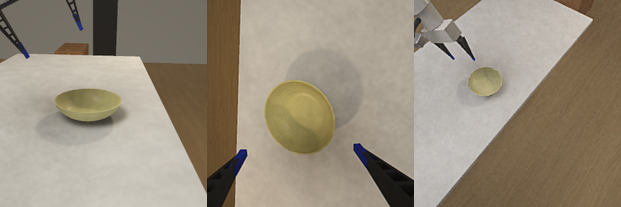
<question>I want the one farther from the camera, the spot at pixel <282, 18> or the spot at pixel <290, 168>.
[A] the spot at pixel <290, 168>
[B] the spot at pixel <282, 18></question>
<answer>[A] the spot at pixel <290, 168></answer>
<question>Which is nearer in depth, the bowl at <299, 117> or the spot at pixel <237, 105>?
[A] the bowl at <299, 117>
[B] the spot at pixel <237, 105></question>
<answer>[A] the bowl at <299, 117></answer>
<question>Give me the range from the camera to the spot at pixel <314, 55>.
[A] 18 cm
[B] 30 cm</question>
<answer>[B] 30 cm</answer>
